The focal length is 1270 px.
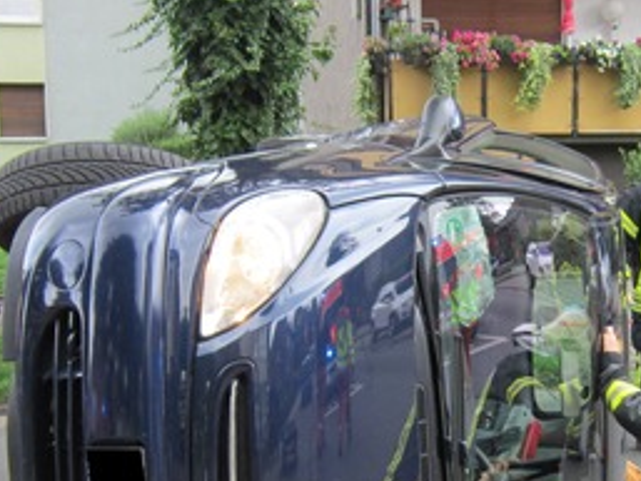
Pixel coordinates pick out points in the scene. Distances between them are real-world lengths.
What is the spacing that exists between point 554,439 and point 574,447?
138mm

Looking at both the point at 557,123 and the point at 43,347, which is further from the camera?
the point at 557,123

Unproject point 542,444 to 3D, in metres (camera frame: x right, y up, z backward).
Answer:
(0.76, -0.70, -4.29)

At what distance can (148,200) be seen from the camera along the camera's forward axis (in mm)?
2918

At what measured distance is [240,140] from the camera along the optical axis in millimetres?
10163

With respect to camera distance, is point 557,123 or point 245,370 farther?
point 557,123

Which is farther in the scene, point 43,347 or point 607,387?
point 607,387

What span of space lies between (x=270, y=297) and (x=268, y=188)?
31 centimetres

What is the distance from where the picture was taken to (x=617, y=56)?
52.0 ft

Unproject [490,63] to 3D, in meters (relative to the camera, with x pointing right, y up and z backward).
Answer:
(2.07, 2.14, -15.56)

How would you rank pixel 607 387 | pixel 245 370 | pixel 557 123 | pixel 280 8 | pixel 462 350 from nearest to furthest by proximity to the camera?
pixel 245 370, pixel 462 350, pixel 607 387, pixel 280 8, pixel 557 123

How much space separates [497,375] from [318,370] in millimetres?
1274

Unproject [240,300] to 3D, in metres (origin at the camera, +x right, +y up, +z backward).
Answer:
(-0.17, -0.13, -2.78)

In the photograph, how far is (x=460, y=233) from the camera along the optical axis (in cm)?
350

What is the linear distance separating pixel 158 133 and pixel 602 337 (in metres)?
22.0

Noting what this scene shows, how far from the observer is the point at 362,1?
1732 cm

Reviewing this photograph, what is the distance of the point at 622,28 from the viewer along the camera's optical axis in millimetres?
18468

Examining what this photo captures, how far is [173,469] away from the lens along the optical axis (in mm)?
2687

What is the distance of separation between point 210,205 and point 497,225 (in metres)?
1.22

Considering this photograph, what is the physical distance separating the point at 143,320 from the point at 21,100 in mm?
29885

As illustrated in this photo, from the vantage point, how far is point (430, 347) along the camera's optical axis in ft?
10.2

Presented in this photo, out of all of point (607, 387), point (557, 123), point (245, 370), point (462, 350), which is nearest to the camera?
point (245, 370)

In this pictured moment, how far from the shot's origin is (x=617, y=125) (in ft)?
53.0
